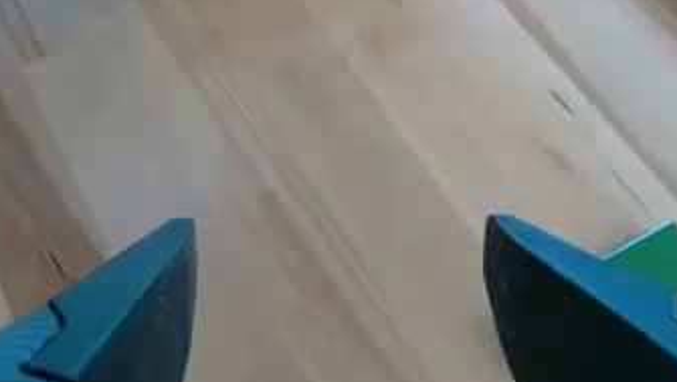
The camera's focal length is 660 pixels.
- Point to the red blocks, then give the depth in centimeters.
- I can't see the red blocks here.
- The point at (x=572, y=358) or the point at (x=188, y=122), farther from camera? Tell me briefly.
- The point at (x=188, y=122), by depth.
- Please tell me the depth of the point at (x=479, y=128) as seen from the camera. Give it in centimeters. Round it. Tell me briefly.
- It's 31 centimeters away.
